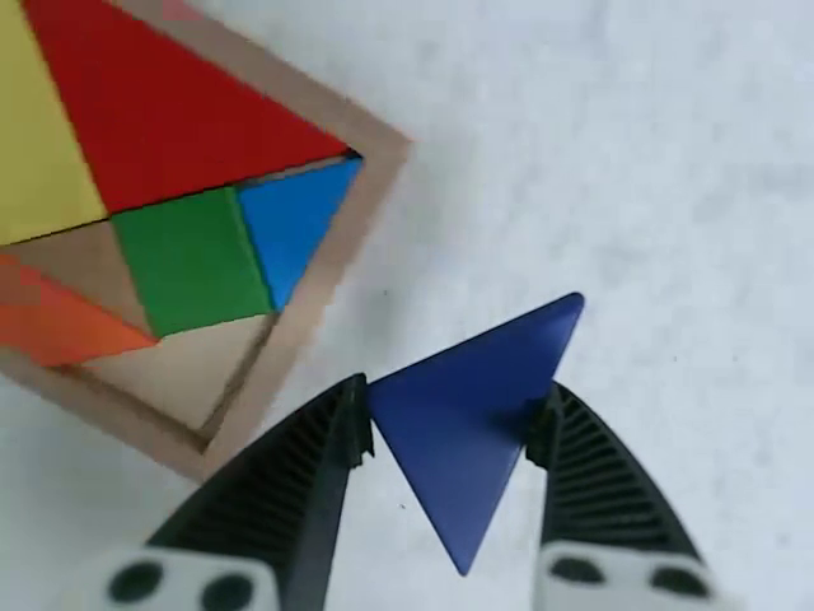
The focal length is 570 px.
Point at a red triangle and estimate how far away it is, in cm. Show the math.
Location: (168, 126)
Endpoints: (106, 205), (196, 56)
Size in the image = sqrt((196 - 106)^2 + (205 - 56)^2) = 174 px
Physical size ≈ 4.5 cm
Distance = focal length * physical size / size in the image = 570 * 4.5 / 174 = 14.7 cm
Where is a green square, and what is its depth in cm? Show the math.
Location: (187, 251)
Endpoints: (171, 199), (212, 324)
Size in the image = sqrt((212 - 171)^2 + (324 - 199)^2) = 132 px
Physical size ≈ 3.4 cm
Distance = focal length * physical size / size in the image = 570 * 3.4 / 132 = 14.7 cm
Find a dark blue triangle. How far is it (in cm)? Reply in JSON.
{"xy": [450, 414], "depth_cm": 11.6}
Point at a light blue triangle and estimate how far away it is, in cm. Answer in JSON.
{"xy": [289, 210], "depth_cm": 14.7}
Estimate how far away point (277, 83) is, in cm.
13.9
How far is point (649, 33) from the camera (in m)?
0.140
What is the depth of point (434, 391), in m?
0.113
